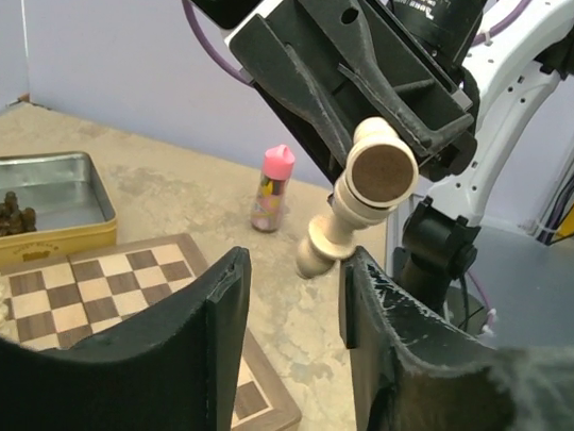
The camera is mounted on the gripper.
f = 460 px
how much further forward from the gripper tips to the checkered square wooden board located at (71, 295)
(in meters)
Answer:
0.147 m more.
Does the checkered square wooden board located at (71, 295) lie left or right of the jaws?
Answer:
Left, judging by the image.
